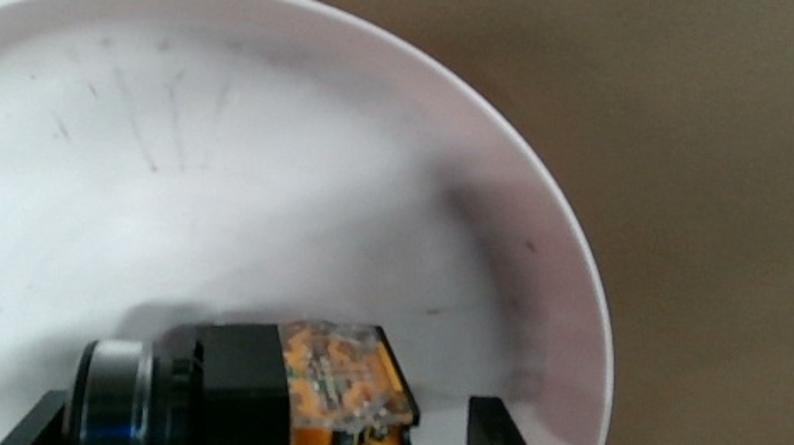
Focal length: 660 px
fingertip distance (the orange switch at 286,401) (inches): 1.6
